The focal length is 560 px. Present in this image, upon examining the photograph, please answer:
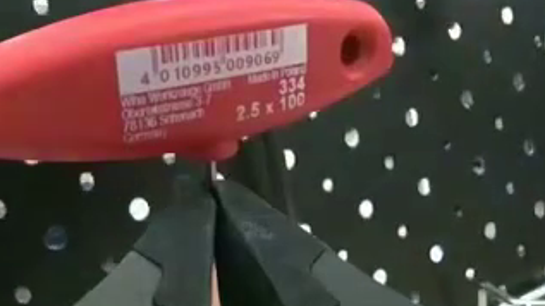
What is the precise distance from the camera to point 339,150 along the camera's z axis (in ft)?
0.637

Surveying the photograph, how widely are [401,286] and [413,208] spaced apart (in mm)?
27

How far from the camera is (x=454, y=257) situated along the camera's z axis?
8.75 inches

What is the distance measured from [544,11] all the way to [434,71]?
0.056 meters

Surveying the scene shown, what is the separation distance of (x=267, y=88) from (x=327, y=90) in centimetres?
1.2

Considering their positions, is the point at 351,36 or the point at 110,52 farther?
the point at 351,36

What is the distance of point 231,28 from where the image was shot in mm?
90

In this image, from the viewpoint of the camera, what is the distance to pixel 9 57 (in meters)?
0.082

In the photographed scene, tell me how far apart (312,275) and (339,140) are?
4.95 inches

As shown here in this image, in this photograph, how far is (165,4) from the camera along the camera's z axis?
0.089m

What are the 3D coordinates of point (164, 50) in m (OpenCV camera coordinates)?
(-0.017, -0.016, 0.087)

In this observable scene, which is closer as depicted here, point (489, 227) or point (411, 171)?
point (411, 171)

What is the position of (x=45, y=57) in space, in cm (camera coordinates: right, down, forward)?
(-3.6, -1.5, 8.2)

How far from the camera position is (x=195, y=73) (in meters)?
0.090

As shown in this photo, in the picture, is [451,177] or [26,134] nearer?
[26,134]

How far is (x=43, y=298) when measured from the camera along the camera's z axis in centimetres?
15.0

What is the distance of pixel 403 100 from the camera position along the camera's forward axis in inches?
8.08
